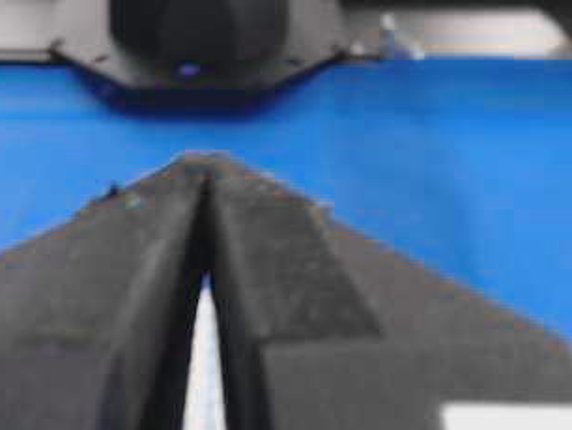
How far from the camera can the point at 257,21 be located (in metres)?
0.774

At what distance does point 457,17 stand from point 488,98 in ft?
0.470

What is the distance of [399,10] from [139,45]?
233 millimetres

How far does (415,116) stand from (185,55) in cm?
15.3

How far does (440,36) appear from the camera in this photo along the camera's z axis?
34.60 inches

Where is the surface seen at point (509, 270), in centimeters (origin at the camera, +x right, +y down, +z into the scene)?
(2.5, 0.6, 13.5)

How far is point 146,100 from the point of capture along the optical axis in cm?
75.9

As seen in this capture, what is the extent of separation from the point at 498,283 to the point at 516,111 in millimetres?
653

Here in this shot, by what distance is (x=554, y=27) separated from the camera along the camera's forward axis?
0.904m

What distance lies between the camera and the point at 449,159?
723 mm

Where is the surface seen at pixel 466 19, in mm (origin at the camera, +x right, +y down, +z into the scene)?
(137, -148, 908)

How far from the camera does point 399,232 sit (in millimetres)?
654

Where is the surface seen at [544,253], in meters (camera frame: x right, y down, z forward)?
(0.026, 0.004, 0.124)

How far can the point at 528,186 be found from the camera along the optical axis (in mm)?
702

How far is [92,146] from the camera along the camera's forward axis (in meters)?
0.715

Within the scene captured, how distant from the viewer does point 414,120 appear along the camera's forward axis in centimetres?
75.9
